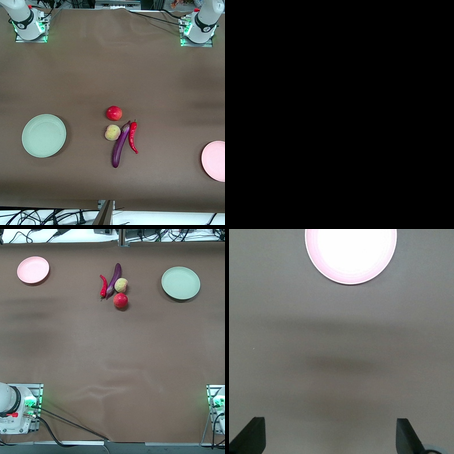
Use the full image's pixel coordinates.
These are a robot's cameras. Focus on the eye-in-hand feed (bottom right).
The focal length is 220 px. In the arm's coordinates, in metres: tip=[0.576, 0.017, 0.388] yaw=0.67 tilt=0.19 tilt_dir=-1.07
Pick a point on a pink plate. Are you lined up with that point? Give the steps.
Pink plate: pixel (350, 239)
Going straight down, the gripper lands at: (346, 320)
Error right in the picture: about 0.013 m
Error up in the picture: about 0.184 m
Picture right, in the arm's axes = (cos(yaw), sin(yaw)) = (cos(0.67), sin(0.67)) = (0.784, 0.621)
Picture up, in the arm's axes = (-sin(yaw), cos(yaw)) = (-0.621, 0.784)
Move = error right * picture right + error up * picture up = 0.013 * (0.784, 0.621) + 0.184 * (-0.621, 0.784) = (-0.104, 0.152) m
Target = tip + move = (0.576, 0.017) + (-0.104, 0.152) = (0.472, 0.169) m
Distance to move = sqrt((-0.104)^2 + 0.152^2) = 0.184 m
Lined up (within 0.02 m)? 0.184 >= 0.02, so no
